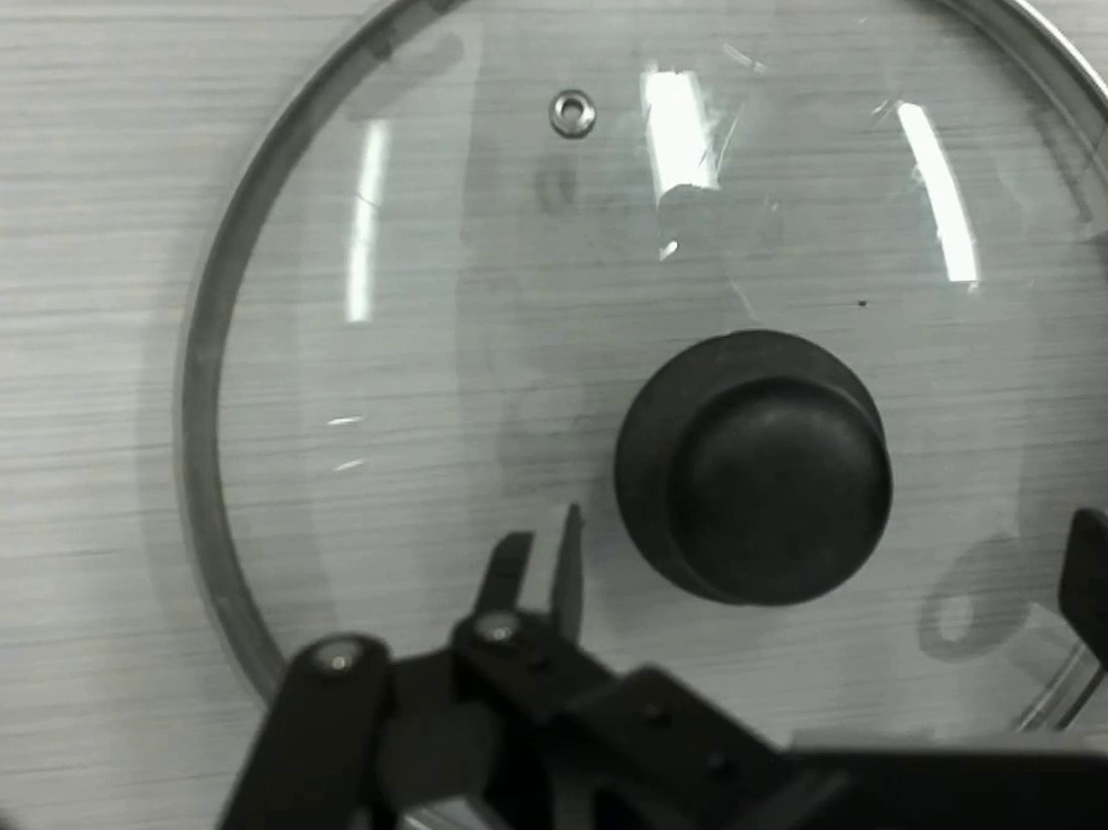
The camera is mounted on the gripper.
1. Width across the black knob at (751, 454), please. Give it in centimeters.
5.7
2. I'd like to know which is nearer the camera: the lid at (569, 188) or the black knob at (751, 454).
black knob
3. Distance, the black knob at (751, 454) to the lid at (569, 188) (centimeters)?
8.6
